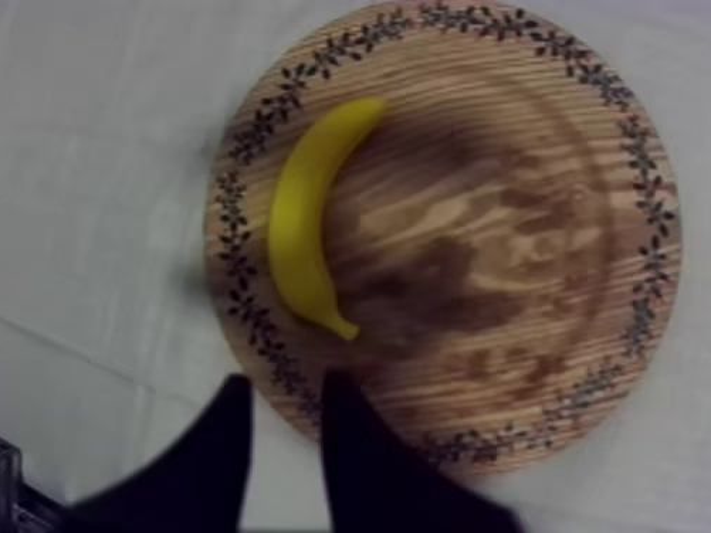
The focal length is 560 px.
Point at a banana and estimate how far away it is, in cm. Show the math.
Location: (339, 131)
Edge pixels: (308, 319), (333, 109)
Apparent size = sqrt((333 - 308)^2 + (319 - 109)^2) = 211 px
Real size ≈ 12.8 cm
Distance = focal length * real size / apparent size = 560 * 12.8 / 211 = 34.0 cm
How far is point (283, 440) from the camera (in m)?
0.36
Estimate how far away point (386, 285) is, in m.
0.34
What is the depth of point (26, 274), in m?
0.41
